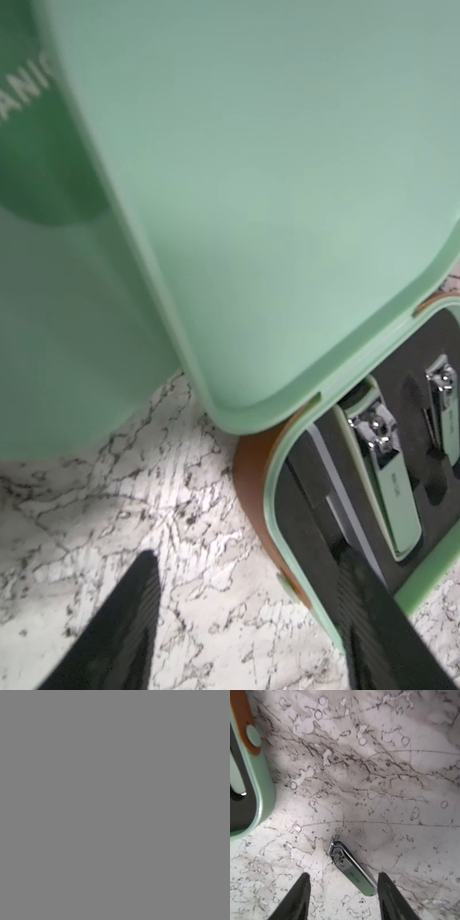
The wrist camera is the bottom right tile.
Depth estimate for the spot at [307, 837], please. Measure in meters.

0.116 meters

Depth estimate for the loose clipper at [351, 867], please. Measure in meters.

0.113 meters

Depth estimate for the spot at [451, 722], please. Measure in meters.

0.099 meters

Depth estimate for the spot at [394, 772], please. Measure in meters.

0.106 meters

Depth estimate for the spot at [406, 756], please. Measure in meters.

0.104 meters

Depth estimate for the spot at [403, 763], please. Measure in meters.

0.105 meters

